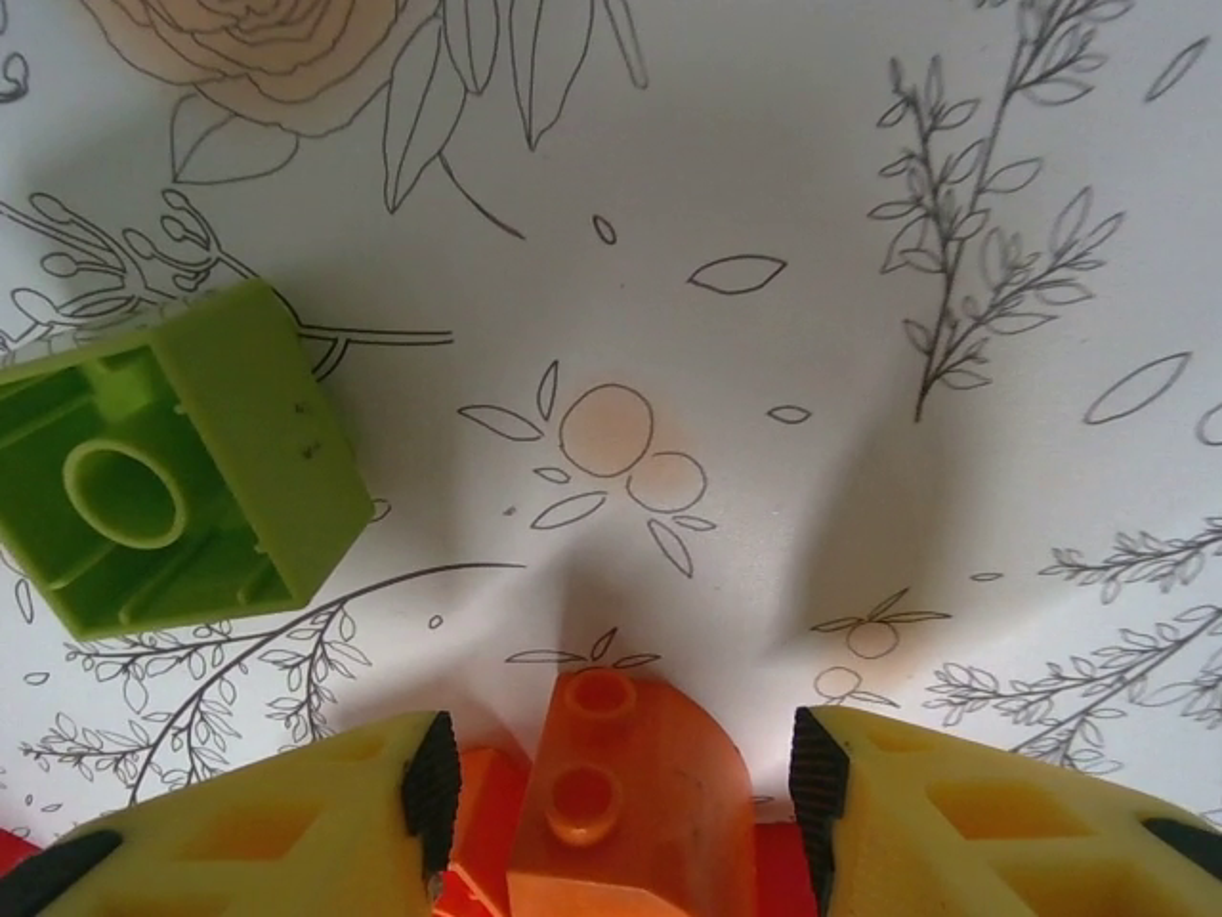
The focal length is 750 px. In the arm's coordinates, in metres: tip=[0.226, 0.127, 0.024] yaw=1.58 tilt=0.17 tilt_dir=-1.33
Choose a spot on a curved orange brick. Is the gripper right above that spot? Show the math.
Curved orange brick: pixel (631, 805)
Where the gripper would land: (626, 742)
Offset right in the image ≈ 0.001 m
Offset up in the image ≈ -0.005 m
Image right, in the arm's axes = (cos(yaw), sin(yaw)) = (cos(1.58), sin(1.58)) = (-0.009, 1.000)
Image up, in the arm's axes = (-sin(yaw), cos(yaw)) = (-1.000, -0.009)
Move = offset right × image right + offset up × image up = 0.001 × (-0.009, 1.000) + (-0.005) × (-1.000, -0.009) = (0.005, 0.001) m
Target = tip + move = (0.226, 0.127) + (0.005, 0.001) = (0.231, 0.128) m
Length of the move = √(0.005² + 0.001²) = 0.005 m
Lined up (within 0.02 m)? 0.005 < 0.02, so yes
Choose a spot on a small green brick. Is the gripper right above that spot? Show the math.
Small green brick: pixel (174, 461)
Where the gripper would land: (626, 742)
Offset right in the image ≈ -0.045 m
Offset up in the image ≈ 0.040 m
Image right, in the arm's axes = (cos(yaw), sin(yaw)) = (cos(1.58), sin(1.58)) = (-0.009, 1.000)
Image up, in the arm's axes = (-sin(yaw), cos(yaw)) = (-1.000, -0.009)
Move = offset right × image right + offset up × image up = -0.045 × (-0.009, 1.000) + 0.040 × (-1.000, -0.009) = (-0.040, -0.045) m
Target = tip + move = (0.226, 0.127) + (-0.040, -0.045) = (0.186, 0.082) m
Length of the move = √((-0.040)² + (-0.045)²) = 0.060 m
Lined up (within 0.02 m)? 0.060 ≥ 0.02, so no
